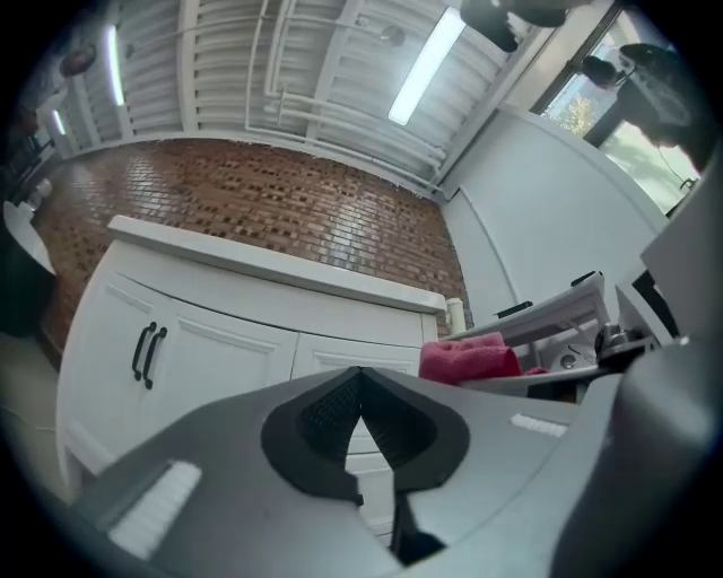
> the pink cloth at (469, 359) vs pixel (354, 130), which is further away
Use a full sentence.
Ranking the pink cloth at (469, 359) and pixel (354, 130) by depth, the farther comes out as pixel (354, 130).
> how far is it the pink cloth at (469, 359) to pixel (355, 138)
Use a full sentence.
Pixel (355, 138) lies at a distance from the pink cloth at (469, 359) of about 7.9 feet.
> What is the range offset of pixel (372, 186) behind pixel (284, 301)? Use a full sentence.
The depth gap between pixel (284, 301) and the farther pixel (372, 186) is 4.1 feet.
